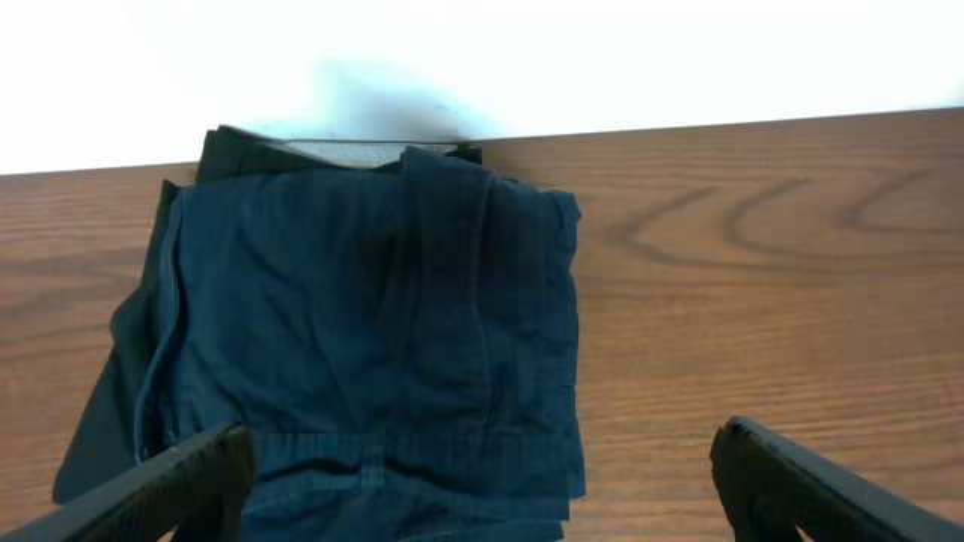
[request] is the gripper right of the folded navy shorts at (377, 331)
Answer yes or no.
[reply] yes
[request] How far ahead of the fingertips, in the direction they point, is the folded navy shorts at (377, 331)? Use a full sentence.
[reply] In the gripper's forward direction, the gap from the tips to the folded navy shorts at (377, 331) measures 16.9 centimetres.
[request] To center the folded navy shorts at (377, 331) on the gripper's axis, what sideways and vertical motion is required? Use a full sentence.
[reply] To line the gripper up with the folded navy shorts at (377, 331) in its own frame, it should move 6.3 centimetres to the left and 8.4 centimetres down.
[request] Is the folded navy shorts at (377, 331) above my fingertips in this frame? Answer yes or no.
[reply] Yes.
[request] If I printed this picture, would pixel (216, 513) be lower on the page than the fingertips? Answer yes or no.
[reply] Yes.
